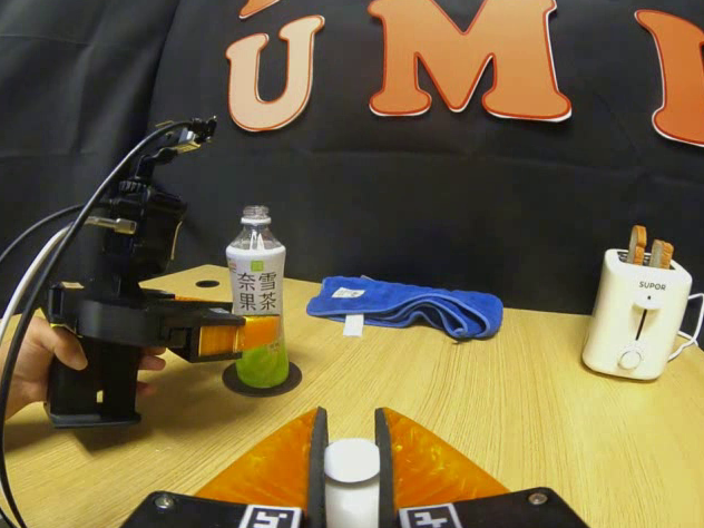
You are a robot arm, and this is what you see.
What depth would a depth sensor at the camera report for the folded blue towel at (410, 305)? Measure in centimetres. Its depth is about 56.8 cm.
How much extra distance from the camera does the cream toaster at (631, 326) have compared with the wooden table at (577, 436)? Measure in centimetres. Depth difference is 6.3 cm.
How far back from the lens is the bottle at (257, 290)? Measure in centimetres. 31.0 cm.
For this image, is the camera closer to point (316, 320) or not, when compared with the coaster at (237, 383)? No
